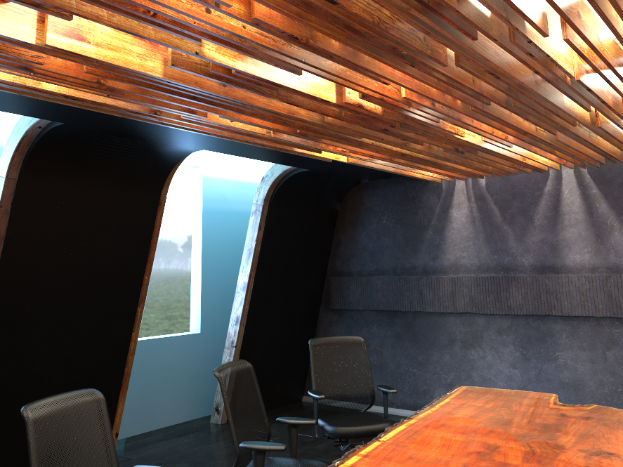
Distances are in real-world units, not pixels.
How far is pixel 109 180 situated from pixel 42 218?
712 millimetres

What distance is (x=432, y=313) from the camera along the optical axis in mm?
8188

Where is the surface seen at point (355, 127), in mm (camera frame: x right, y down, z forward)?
(344, -829, 4792)

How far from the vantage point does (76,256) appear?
5.84 metres

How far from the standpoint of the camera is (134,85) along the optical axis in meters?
3.46

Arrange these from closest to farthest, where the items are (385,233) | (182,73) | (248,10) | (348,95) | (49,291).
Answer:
(248,10), (182,73), (348,95), (49,291), (385,233)

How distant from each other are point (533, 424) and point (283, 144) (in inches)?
110

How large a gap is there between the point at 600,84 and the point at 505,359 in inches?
172

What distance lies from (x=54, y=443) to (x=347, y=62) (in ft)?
7.97

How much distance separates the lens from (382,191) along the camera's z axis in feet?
28.4

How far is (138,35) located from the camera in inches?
106

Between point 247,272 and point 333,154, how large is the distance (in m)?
2.39

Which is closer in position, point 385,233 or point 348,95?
point 348,95

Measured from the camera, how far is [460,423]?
4.46m

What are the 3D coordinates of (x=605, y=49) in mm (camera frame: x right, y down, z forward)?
(1567, -974, 3204)

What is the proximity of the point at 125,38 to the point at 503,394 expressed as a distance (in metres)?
4.14

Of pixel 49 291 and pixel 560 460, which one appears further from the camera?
pixel 49 291

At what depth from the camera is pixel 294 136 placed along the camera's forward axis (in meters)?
5.20

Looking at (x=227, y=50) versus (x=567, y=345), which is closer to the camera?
(x=227, y=50)

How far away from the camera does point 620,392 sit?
6899 millimetres

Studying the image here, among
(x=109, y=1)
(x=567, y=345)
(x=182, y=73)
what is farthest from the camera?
(x=567, y=345)

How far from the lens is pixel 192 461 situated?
21.5ft

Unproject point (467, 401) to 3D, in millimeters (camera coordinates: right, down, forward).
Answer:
(1220, 1292, 5147)
